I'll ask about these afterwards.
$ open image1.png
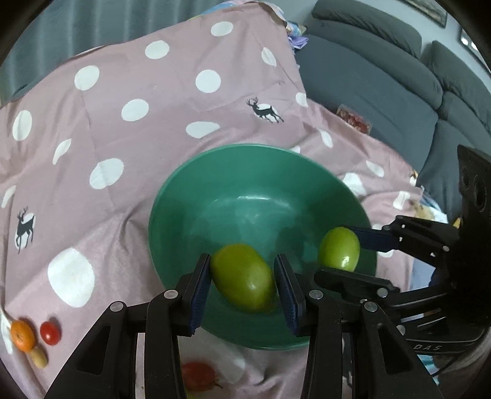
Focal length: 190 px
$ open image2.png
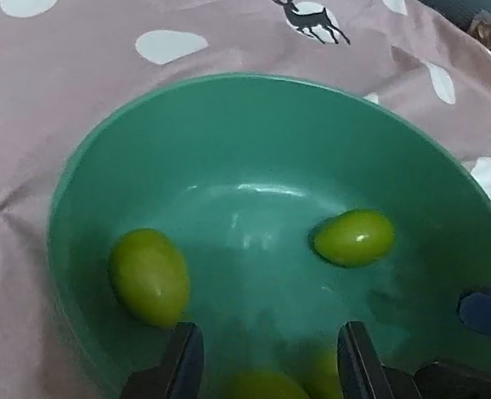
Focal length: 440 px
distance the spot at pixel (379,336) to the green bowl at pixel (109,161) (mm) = 168
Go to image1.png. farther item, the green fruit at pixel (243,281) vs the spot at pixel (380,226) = spot at pixel (380,226)
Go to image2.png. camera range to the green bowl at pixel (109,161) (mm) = 197
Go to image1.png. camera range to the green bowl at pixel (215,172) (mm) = 210
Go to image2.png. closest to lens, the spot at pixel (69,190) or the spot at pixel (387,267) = spot at pixel (69,190)
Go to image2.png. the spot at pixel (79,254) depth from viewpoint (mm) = 169
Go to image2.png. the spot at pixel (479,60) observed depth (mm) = 523
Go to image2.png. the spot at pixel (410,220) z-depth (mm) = 246
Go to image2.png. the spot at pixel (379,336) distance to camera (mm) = 224
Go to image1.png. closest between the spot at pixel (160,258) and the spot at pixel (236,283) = spot at pixel (236,283)
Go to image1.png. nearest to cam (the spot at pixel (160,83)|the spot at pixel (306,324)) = spot at pixel (306,324)
